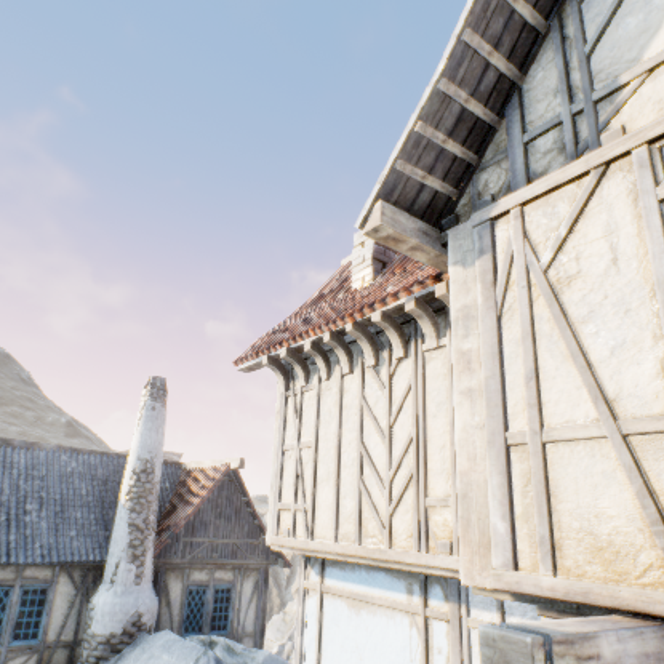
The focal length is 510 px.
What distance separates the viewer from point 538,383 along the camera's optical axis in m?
3.78

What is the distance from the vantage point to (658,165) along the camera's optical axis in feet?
11.7

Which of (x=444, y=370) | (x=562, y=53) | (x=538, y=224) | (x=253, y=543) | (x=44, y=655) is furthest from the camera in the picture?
(x=253, y=543)

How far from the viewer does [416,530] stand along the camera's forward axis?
567cm

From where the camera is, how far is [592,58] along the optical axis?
14.6 ft

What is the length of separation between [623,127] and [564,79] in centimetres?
83

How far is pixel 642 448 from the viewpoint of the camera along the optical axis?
125 inches

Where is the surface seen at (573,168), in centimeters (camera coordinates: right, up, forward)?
(175, 118, 400)

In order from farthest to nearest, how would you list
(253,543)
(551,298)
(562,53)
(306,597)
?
(253,543)
(306,597)
(562,53)
(551,298)

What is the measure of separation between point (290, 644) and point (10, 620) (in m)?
31.8

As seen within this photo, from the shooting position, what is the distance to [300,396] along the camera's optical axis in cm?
810

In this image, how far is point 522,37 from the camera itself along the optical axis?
15.8 feet

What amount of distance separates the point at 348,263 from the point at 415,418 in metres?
5.95

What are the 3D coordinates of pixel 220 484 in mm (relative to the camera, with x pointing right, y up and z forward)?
(-3410, -4605, 14966)

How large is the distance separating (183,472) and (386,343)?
12667 millimetres

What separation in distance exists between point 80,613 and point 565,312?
14.0 metres

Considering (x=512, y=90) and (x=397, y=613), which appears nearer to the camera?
(x=512, y=90)

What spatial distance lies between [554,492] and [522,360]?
0.94 meters

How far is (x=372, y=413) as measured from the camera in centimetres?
672

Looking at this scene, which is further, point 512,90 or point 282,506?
point 282,506

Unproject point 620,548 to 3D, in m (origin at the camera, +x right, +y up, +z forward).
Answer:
(1.67, -1.28, 3.12)

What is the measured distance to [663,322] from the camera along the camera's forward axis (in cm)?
326

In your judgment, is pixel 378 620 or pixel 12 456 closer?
pixel 378 620
